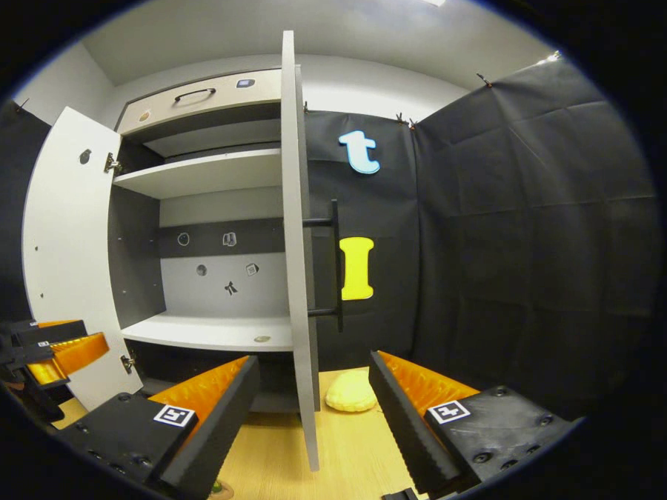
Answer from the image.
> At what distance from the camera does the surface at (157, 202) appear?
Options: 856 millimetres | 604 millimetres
604 millimetres
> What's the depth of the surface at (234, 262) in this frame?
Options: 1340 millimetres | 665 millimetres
665 millimetres
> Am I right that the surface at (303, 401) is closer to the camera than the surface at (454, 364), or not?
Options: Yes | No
Yes
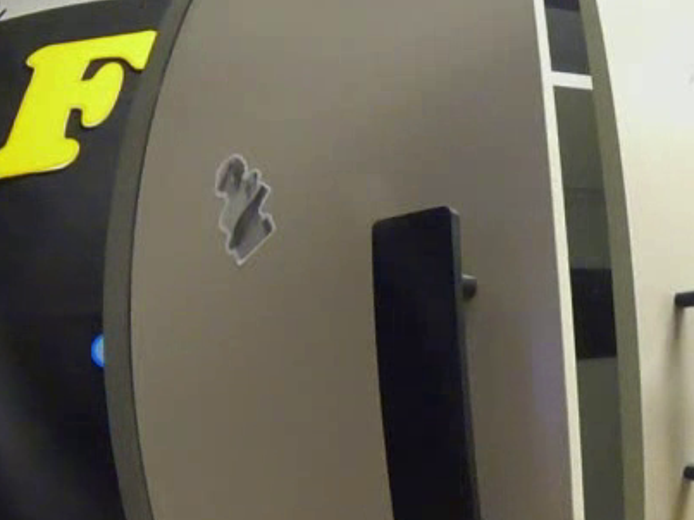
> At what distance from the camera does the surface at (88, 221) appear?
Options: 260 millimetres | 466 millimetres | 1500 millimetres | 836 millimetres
836 millimetres
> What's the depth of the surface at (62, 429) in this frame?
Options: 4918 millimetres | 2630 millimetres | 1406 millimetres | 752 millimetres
752 millimetres
